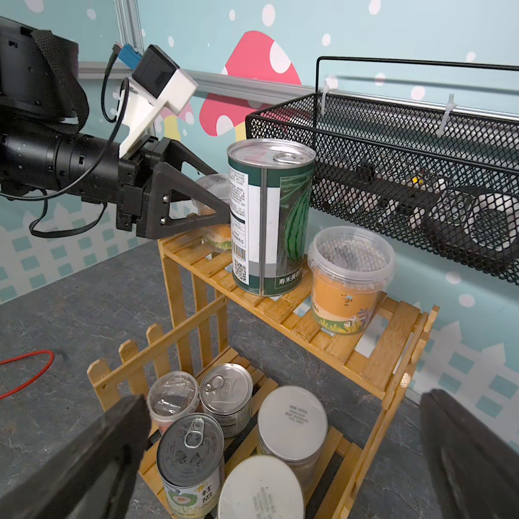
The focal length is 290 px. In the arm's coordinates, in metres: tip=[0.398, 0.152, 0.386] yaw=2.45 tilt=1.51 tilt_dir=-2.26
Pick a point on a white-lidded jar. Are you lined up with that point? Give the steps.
White-lidded jar: pixel (261, 489)
Where the gripper would land, going straight down: below the image
Gap right in the image ≈ -0.001 m
Gap up in the image ≈ 0.085 m
Image right, in the arm's axes = (cos(yaw), sin(yaw)) = (cos(2.45), sin(2.45)) = (-0.770, 0.638)
Image up, in the arm's axes = (-sin(yaw), cos(yaw)) = (-0.638, -0.770)
Move = gap right * image right + gap up * image up = -0.001 * (-0.770, 0.638) + 0.085 * (-0.638, -0.770) = (-0.053, -0.066) m
Target = tip + move = (0.398, 0.152) + (-0.053, -0.066) = (0.345, 0.086) m
Distance to move = sqrt((-0.053)^2 + (-0.066)^2) = 0.085 m
Lined up (within 0.02 m)? 0.085 >= 0.02, so no
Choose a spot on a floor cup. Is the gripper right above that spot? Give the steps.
Floor cup: pixel (351, 258)
Where the gripper would land, going straight down: below the image
Gap right in the image ≈ 0.055 m
Gap up in the image ≈ 0.143 m
Image right, in the arm's axes = (cos(yaw), sin(yaw)) = (cos(2.45), sin(2.45)) = (-0.770, 0.638)
Image up, in the arm's axes = (-sin(yaw), cos(yaw)) = (-0.638, -0.770)
Move = gap right * image right + gap up * image up = 0.055 * (-0.770, 0.638) + 0.143 * (-0.638, -0.770) = (-0.134, -0.075) m
Target = tip + move = (0.398, 0.152) + (-0.134, -0.075) = (0.264, 0.077) m
Distance to move = sqrt((-0.134)^2 + (-0.075)^2) = 0.154 m
Lined up (within 0.02 m)? 0.154 >= 0.02, so no
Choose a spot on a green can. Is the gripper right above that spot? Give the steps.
Green can: pixel (270, 164)
Where the gripper would land, going straight down: below the image
Gap right in the image ≈ -0.014 m
Gap up in the image ≈ 0.163 m
Image right, in the arm's axes = (cos(yaw), sin(yaw)) = (cos(2.45), sin(2.45)) = (-0.770, 0.638)
Image up, in the arm's axes = (-sin(yaw), cos(yaw)) = (-0.638, -0.770)
Move = gap right * image right + gap up * image up = -0.014 * (-0.770, 0.638) + 0.163 * (-0.638, -0.770) = (-0.093, -0.134) m
Target = tip + move = (0.398, 0.152) + (-0.093, -0.134) = (0.305, 0.018) m
Distance to move = sqrt((-0.093)^2 + (-0.134)^2) = 0.163 m
Lined up (within 0.02 m)? 0.163 >= 0.02, so no
